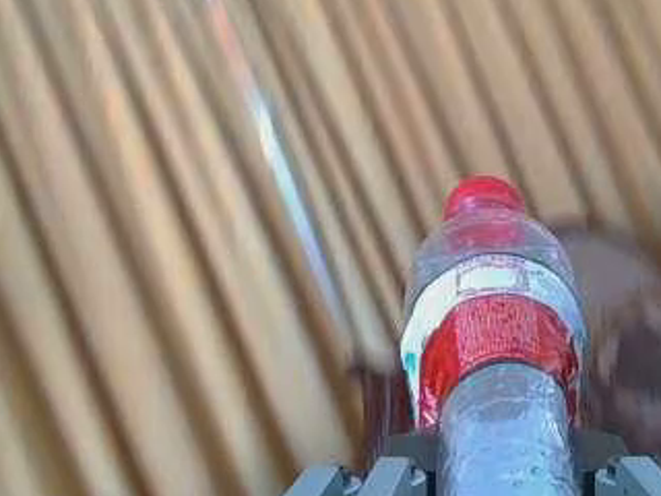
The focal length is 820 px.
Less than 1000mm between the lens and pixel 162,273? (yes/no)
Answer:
No.
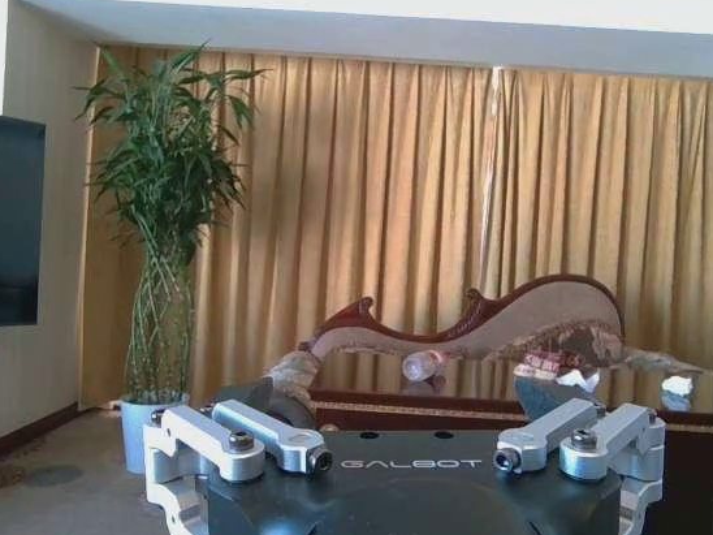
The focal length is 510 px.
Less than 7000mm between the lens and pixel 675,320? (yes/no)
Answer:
Yes.
